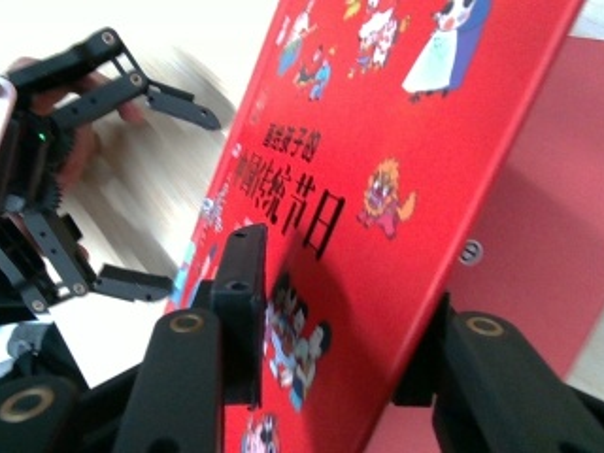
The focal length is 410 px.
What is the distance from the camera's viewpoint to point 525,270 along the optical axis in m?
0.161

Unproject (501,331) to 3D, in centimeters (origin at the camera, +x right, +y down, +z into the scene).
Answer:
(3.3, 1.7, 7.1)

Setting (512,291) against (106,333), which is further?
(106,333)

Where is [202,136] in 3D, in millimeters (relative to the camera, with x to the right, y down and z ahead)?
(-58, -52, 235)

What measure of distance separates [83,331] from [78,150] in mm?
126

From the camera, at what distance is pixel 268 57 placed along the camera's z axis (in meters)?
0.201

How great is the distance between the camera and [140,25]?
0.868ft

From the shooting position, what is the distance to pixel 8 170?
0.537 ft

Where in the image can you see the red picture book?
(401, 159)

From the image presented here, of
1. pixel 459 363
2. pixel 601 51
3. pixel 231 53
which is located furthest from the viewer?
pixel 231 53

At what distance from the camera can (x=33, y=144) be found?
0.181 metres

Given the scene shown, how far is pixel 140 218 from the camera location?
255 mm

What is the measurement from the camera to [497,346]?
0.219 feet

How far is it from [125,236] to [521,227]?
0.223 meters

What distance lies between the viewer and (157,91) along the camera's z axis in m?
0.203

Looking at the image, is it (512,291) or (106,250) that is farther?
(106,250)

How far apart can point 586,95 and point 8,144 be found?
0.737 feet

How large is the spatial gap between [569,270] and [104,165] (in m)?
0.269
